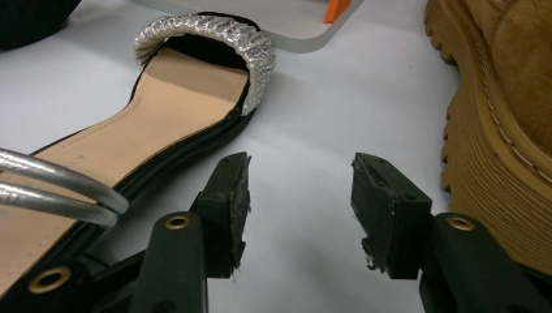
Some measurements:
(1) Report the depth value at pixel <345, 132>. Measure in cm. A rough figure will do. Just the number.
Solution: 17
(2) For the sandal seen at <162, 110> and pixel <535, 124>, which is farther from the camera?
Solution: sandal seen at <162, 110>
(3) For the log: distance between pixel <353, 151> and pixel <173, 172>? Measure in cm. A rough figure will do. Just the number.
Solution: 10
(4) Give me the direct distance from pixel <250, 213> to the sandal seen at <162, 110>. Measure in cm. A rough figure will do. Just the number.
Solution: 8
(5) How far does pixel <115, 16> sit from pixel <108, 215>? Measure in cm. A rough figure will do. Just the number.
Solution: 25
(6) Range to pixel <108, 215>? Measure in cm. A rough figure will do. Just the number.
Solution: 9
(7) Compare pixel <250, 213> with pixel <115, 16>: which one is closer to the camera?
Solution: pixel <250, 213>
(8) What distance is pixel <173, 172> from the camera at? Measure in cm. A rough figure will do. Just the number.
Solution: 16
